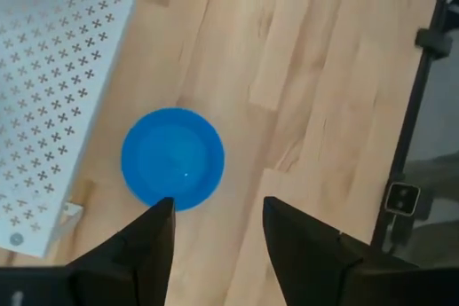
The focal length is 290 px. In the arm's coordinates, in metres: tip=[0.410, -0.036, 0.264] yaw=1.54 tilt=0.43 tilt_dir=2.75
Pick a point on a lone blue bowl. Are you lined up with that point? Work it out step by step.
Lone blue bowl: pixel (173, 171)
Where the gripper would land: (170, 187)
Error right in the image ≈ 0.004 m
Error up in the image ≈ 0.021 m
Image right, in the arm's axes = (cos(yaw), sin(yaw)) = (cos(1.54), sin(1.54)) = (0.031, 1.000)
Image up, in the arm's axes = (-sin(yaw), cos(yaw)) = (-1.000, 0.031)
Move = error right × image right + error up × image up = 0.004 × (0.031, 1.000) + 0.021 × (-1.000, 0.031) = (-0.021, 0.005) m
Target = tip + move = (0.410, -0.036) + (-0.021, 0.005) = (0.389, -0.031) m
Distance to move = √((-0.021)² + 0.005²) = 0.022 m
Lined up (within 0.02 m)? 0.022 ≥ 0.02, so no
